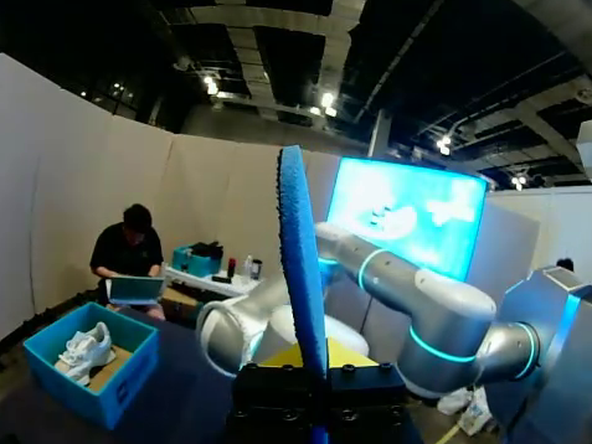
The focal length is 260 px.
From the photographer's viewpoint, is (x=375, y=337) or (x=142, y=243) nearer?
(x=142, y=243)

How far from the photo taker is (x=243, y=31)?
372.0cm

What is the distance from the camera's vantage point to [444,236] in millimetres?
1391

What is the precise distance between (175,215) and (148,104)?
4.45 meters

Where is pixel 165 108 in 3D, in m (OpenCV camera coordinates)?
(-3.366, -2.910, 5.673)

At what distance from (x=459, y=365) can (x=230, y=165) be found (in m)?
2.46

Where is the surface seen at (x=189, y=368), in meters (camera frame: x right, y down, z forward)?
(-0.380, 0.494, 0.748)

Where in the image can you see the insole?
(300, 257)

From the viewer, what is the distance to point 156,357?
2.323 feet

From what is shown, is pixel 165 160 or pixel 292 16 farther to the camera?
pixel 292 16

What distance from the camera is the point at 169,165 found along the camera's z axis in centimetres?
258.0

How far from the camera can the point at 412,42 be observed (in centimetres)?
318.6

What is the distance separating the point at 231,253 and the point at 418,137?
558.0cm

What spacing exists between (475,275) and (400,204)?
1.23 m

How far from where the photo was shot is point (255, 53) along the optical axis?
4.31 meters

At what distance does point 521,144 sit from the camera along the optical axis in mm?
4076

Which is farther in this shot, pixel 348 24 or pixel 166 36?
pixel 166 36

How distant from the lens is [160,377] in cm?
65.0
